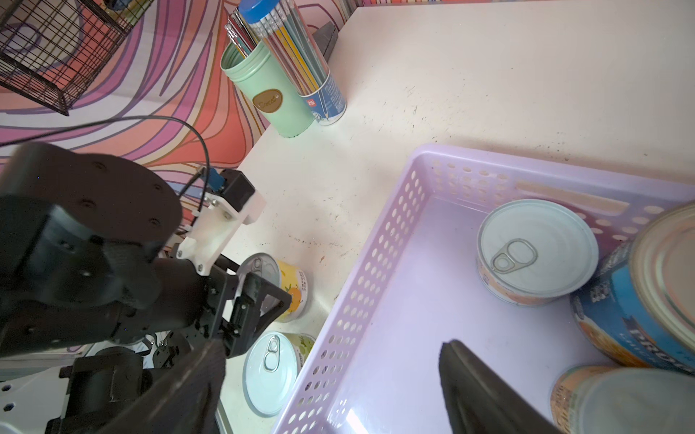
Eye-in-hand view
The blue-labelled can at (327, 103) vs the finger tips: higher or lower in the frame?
higher
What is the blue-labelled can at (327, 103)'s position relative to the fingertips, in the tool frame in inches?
0.8 to the left, 2.5 up and 16.0 forward
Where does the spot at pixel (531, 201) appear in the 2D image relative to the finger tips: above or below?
above
